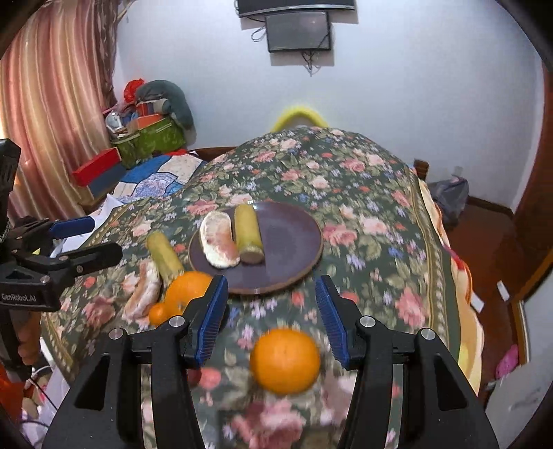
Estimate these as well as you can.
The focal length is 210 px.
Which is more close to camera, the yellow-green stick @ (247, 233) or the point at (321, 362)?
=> The point at (321, 362)
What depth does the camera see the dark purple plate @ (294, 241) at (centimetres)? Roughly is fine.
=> 31 cm
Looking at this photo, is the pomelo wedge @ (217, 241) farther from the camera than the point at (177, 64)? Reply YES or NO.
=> NO
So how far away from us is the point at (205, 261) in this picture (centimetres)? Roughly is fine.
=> 29 cm
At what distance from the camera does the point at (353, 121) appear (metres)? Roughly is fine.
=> 1.23 m
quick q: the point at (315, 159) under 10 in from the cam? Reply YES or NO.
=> NO
